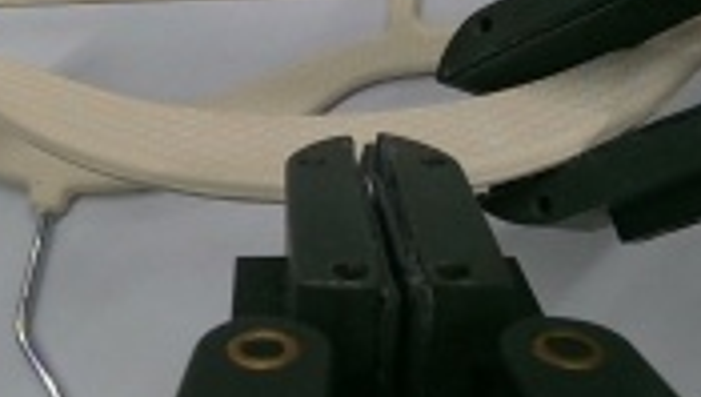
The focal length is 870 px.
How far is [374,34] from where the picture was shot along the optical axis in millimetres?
206

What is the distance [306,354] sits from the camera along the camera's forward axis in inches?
2.71

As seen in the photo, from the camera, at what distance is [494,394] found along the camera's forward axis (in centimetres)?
7.1

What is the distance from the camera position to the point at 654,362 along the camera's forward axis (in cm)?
18.4

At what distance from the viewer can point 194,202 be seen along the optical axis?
7.49 inches

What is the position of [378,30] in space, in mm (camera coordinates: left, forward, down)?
(-6, 206, -40)

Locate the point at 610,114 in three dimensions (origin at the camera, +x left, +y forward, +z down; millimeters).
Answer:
(-40, 137, -13)

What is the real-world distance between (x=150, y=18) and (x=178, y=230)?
0.179ft

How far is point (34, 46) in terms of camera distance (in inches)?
7.93

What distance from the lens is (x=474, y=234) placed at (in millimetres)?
81

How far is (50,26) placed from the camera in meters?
0.203

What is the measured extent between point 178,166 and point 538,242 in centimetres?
9.9

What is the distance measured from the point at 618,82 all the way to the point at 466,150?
3.0cm

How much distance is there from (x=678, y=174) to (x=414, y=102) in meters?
0.089

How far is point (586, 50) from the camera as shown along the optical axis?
0.445ft

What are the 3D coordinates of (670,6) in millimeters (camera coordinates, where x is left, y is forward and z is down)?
(-45, 127, -28)

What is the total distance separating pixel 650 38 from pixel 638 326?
7.4 centimetres
